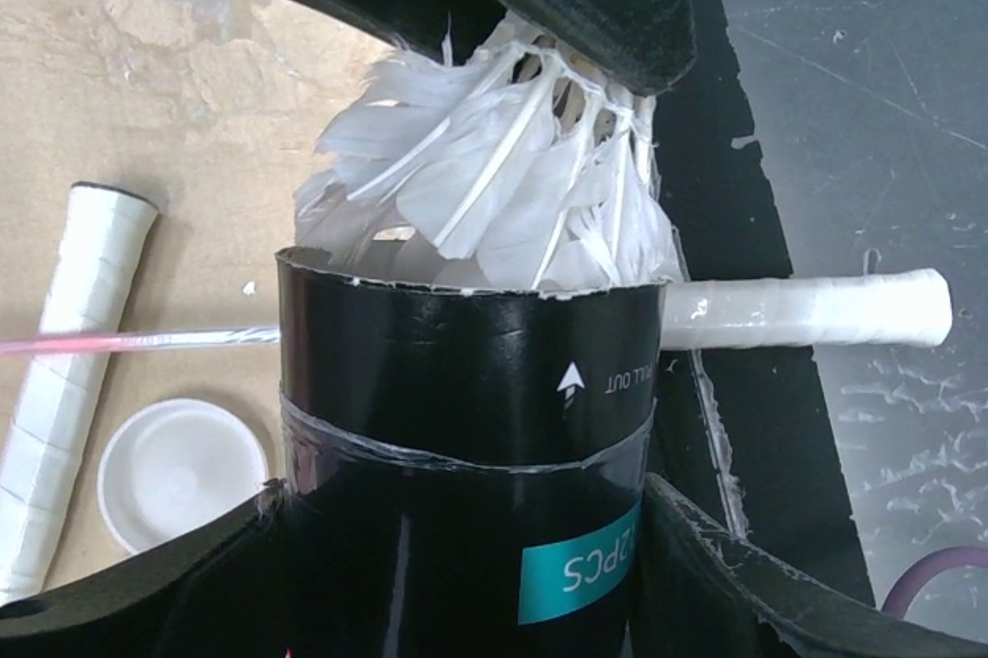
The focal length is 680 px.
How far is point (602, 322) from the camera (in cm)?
9.4
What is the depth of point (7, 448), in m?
0.254
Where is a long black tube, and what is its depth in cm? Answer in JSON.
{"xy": [469, 387], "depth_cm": 9.0}
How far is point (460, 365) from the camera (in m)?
0.089
